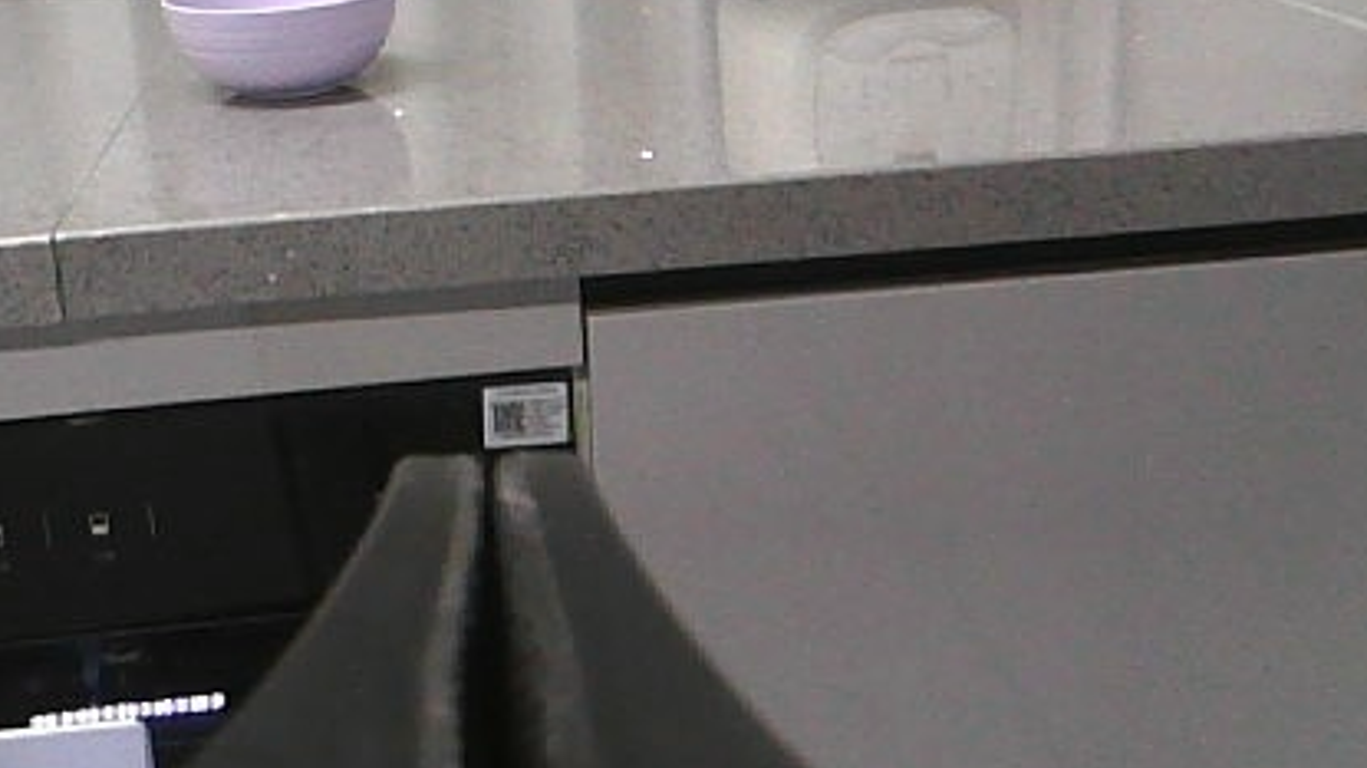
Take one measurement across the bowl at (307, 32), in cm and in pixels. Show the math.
Actual size ≈ 11.5 cm
Edge pixels: (172, 32), (387, 32)
Size in the image = 387 - 172 = 215 px
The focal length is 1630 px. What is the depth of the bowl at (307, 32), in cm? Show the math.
Depth = focal length · actual size / size in the image = 1630 · 11.5 / 215 = 87.2 cm
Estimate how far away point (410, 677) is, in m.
0.086
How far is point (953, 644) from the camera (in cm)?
81.4
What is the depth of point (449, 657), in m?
0.088
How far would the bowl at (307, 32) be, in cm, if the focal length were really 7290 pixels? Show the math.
Depth = focal length · actual size / size in the image = 7290 · 11.5 / 215 = 389.9 cm
